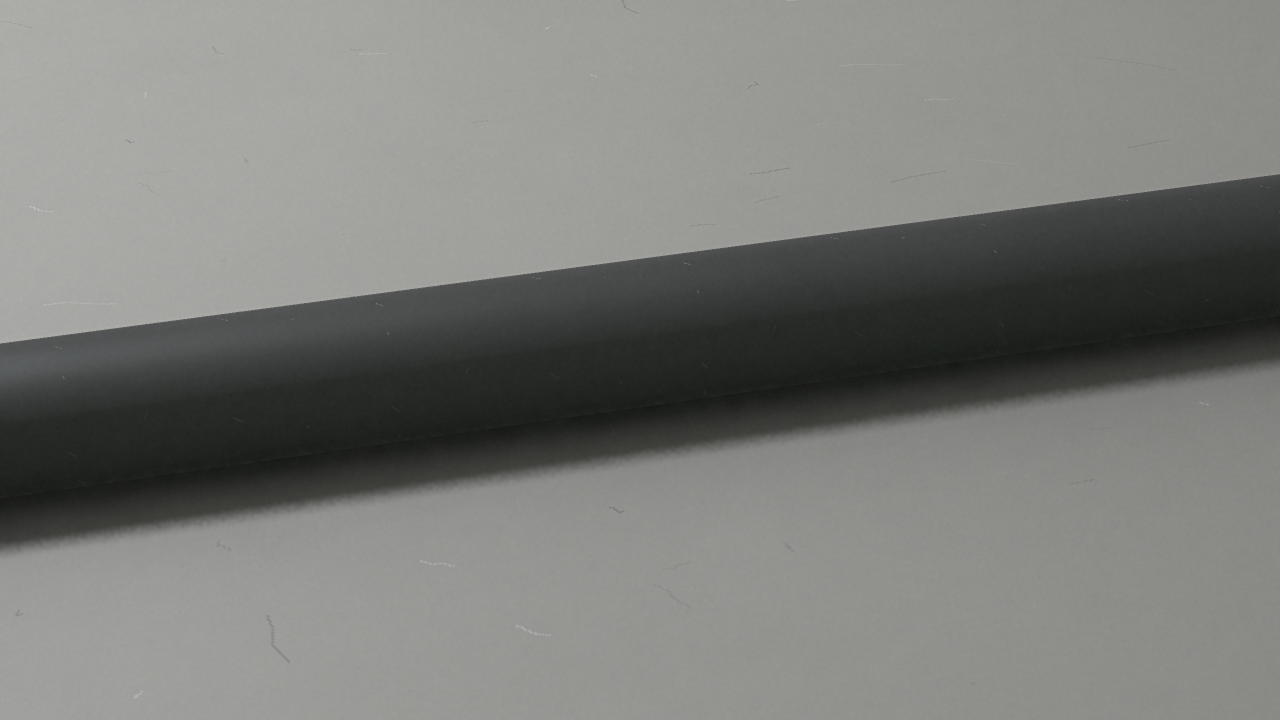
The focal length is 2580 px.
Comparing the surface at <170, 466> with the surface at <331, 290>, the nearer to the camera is the surface at <170, 466>.
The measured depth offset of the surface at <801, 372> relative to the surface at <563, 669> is 5.9 centimeters.
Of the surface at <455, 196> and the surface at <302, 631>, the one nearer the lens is the surface at <302, 631>.
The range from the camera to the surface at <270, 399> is 40.7 centimeters.
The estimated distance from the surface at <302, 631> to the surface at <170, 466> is 4.6 centimeters.
